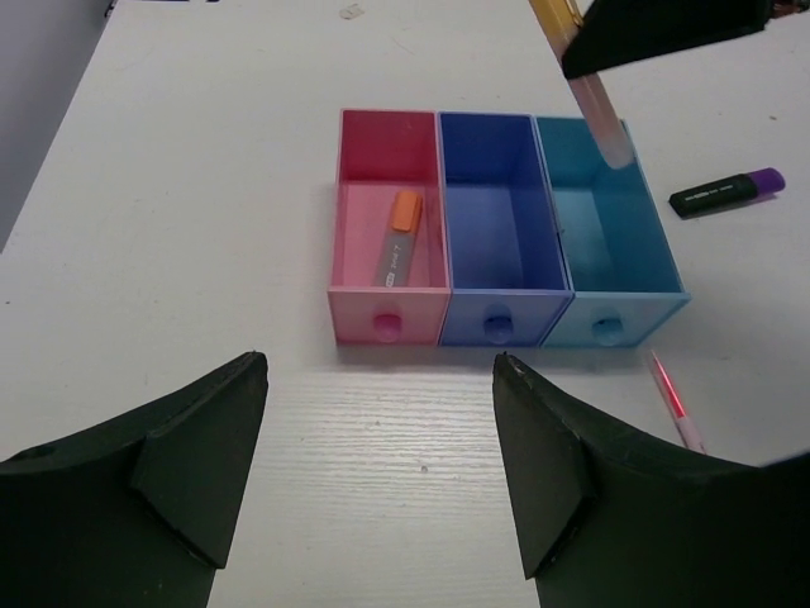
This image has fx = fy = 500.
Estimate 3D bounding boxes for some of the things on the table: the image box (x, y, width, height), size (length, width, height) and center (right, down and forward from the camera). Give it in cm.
1. pink plastic bin: [329, 110, 122, 235], [17.8, 7.9, 7.4], [-1.4, -5.6, 36.7] cm

